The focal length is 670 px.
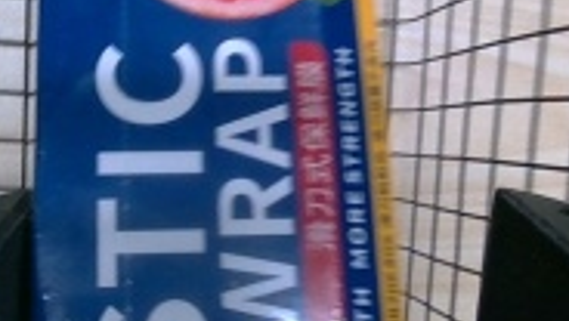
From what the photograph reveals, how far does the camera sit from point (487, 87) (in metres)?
0.213

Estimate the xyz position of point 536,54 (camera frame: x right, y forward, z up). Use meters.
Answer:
(0.076, 0.217, 0.032)

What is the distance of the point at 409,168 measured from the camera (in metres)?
0.207

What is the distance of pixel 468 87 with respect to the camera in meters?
0.198

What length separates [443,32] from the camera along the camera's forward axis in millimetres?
208

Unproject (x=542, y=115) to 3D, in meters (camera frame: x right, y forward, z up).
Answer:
(0.078, 0.219, 0.013)

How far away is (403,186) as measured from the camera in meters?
0.207

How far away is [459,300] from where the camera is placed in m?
0.214

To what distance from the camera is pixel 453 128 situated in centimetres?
21.0

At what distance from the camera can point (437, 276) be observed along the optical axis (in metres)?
0.211

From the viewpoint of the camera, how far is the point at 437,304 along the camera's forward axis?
0.212 meters
